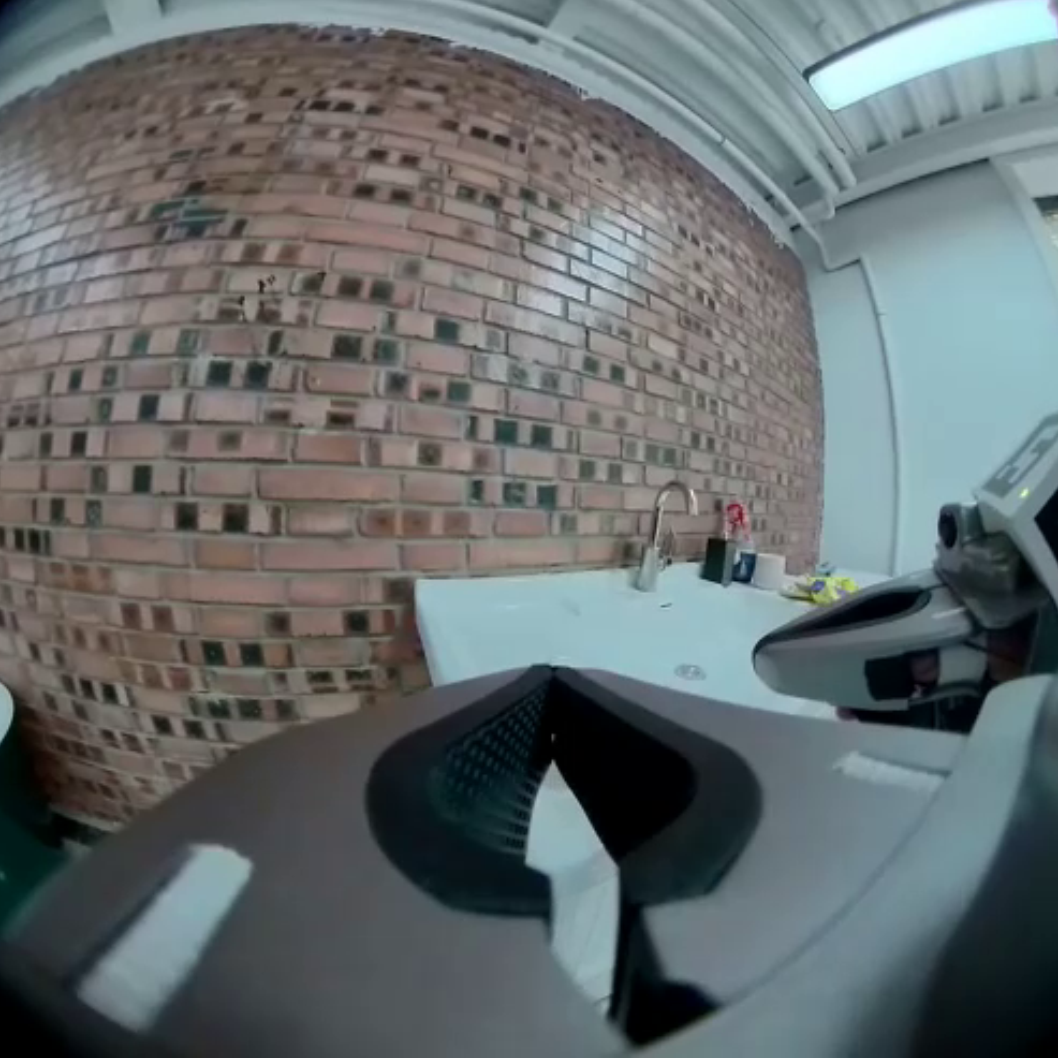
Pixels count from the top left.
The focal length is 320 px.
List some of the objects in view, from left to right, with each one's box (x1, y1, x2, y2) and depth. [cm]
- white sink: [416, 564, 835, 717], 50.1 cm
- silver faucet: [635, 479, 697, 592], 72.2 cm
- white cup: [751, 554, 785, 590], 79.6 cm

